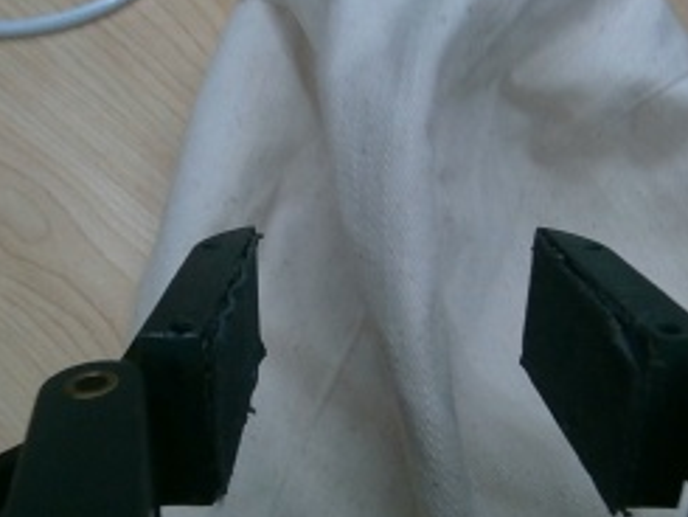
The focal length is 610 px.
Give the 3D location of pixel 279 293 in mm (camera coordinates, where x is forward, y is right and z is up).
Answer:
(176, -19, -10)

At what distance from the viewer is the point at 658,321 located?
0.074 m

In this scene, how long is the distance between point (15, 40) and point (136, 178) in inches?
2.87

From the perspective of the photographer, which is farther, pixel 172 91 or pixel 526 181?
pixel 172 91

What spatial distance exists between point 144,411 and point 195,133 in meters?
0.128

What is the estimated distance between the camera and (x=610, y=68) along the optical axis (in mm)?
167

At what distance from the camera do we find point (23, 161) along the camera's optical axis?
0.635 feet

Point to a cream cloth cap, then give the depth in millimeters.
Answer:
(478, 181), 180 millimeters

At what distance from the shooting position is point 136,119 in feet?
0.666

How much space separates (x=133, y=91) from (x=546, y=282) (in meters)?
0.165

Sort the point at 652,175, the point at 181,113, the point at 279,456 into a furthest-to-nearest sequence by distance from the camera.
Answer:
the point at 181,113 > the point at 652,175 > the point at 279,456

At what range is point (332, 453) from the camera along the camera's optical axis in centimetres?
16.2

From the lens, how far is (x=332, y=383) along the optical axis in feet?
0.552

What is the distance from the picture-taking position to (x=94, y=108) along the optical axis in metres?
0.203

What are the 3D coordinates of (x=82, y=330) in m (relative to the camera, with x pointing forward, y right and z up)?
(0.175, -0.075, -0.020)

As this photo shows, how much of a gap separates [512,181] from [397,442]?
8.4 cm

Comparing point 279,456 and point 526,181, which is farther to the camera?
point 526,181

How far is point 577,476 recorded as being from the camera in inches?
6.36
